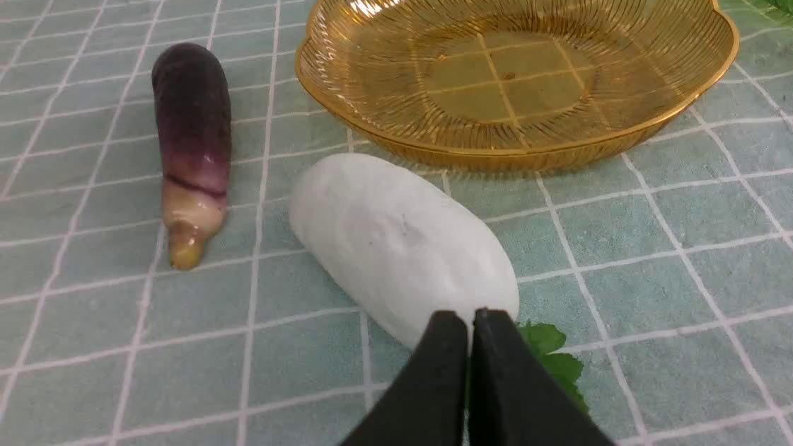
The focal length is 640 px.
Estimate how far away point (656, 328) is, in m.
0.257
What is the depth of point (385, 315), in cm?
23.7
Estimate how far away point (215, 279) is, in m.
0.293
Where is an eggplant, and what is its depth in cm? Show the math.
Pixel: (192, 142)
Endpoints: (161, 158), (231, 152)
Size in the image = √((231 − 161)² + (158 − 152)²) = 70 px
Physical size ≈ 3.4 cm
Distance from the camera = focal length × physical size / size in the image = 640 × 3.4 / 70 = 31.1 cm
